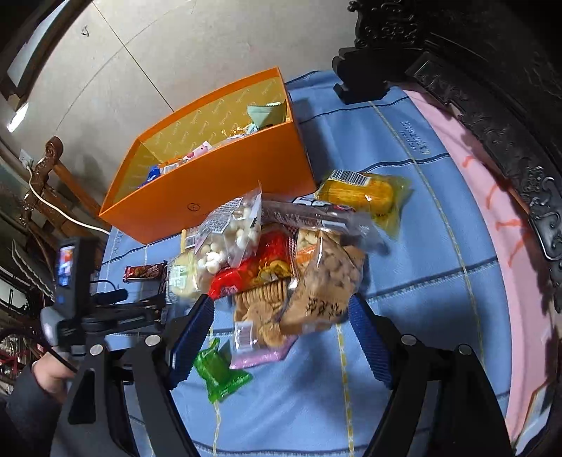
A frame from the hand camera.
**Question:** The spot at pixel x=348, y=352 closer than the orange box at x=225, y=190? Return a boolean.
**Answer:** true

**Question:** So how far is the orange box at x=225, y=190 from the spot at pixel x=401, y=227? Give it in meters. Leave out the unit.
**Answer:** 0.216

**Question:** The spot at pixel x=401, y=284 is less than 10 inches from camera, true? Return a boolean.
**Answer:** true

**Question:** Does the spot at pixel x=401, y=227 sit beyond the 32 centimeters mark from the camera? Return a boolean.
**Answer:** false

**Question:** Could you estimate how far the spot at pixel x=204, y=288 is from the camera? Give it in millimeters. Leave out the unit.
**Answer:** 229

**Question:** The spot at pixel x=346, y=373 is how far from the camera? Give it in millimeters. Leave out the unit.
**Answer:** 178

